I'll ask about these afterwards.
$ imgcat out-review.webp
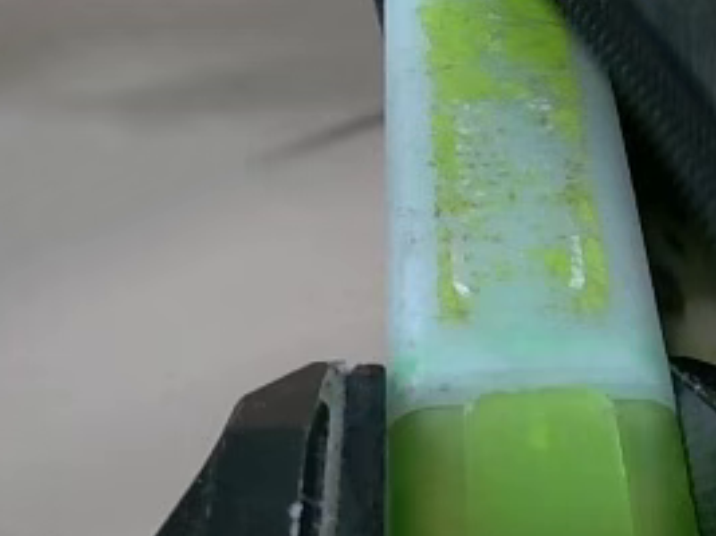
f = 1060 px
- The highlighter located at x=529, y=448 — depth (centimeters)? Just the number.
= 8.2
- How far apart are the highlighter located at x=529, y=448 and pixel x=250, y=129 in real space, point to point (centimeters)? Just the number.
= 15.4
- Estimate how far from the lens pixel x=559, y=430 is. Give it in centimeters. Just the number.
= 8.3
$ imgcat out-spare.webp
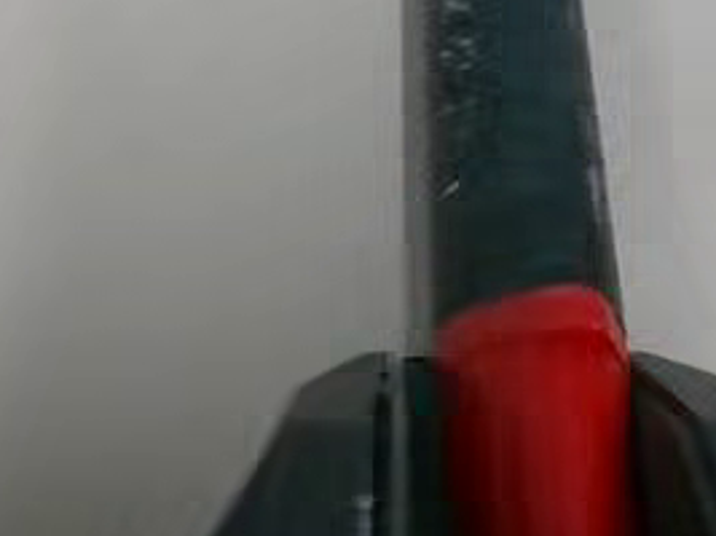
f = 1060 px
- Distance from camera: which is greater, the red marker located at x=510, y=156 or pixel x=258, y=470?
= red marker located at x=510, y=156
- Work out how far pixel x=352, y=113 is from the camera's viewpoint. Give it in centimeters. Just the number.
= 12.0
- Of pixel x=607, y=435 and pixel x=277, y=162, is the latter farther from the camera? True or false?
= True.
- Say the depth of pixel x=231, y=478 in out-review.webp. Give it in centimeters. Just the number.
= 7.6
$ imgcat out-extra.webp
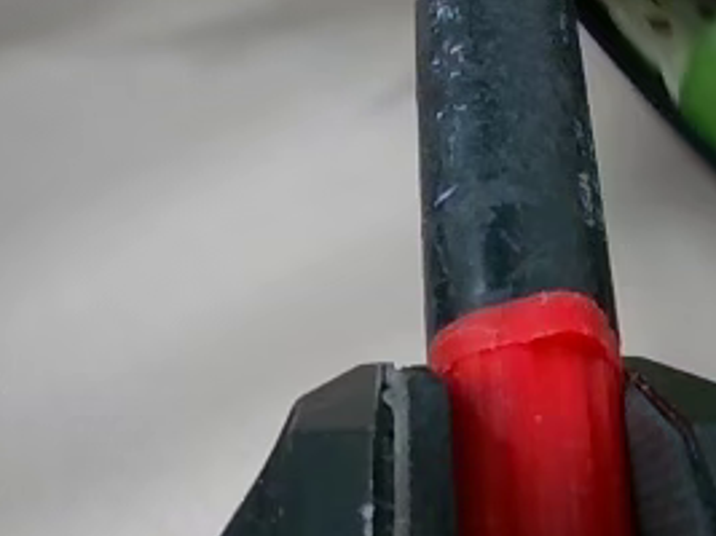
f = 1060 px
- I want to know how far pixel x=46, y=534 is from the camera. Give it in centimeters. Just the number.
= 19.8
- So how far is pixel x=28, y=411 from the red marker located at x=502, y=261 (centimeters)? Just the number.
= 14.9
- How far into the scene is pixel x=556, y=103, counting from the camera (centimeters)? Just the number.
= 10.3
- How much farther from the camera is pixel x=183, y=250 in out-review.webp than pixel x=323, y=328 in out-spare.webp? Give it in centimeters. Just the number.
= 10.3
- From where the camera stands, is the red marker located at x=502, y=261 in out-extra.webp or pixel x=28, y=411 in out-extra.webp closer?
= red marker located at x=502, y=261 in out-extra.webp
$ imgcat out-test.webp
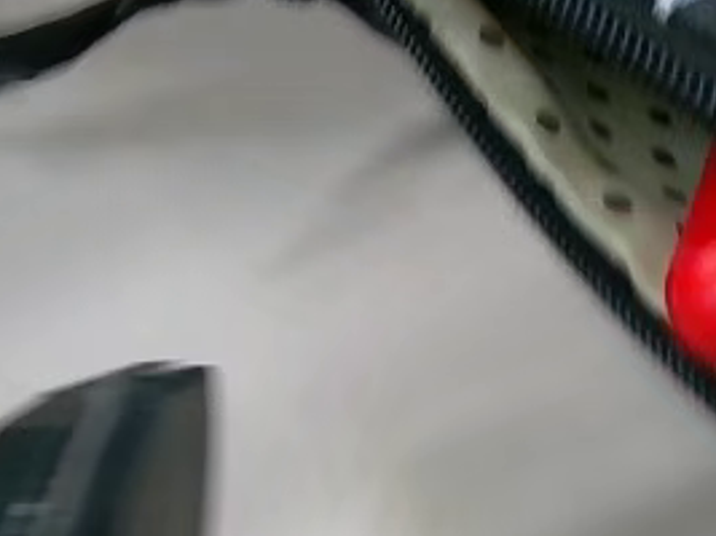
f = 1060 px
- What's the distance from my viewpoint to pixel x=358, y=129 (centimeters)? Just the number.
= 20.5
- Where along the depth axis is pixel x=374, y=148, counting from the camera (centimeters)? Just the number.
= 20.2
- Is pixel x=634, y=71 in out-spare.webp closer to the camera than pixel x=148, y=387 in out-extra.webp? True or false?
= True.
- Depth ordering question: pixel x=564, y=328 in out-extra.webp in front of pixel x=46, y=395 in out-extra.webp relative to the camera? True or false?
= True.
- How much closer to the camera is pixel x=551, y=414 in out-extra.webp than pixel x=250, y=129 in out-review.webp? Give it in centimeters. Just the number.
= 14.5
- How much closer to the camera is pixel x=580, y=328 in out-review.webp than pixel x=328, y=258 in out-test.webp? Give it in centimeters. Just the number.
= 10.1
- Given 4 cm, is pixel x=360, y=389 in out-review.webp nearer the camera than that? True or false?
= False.
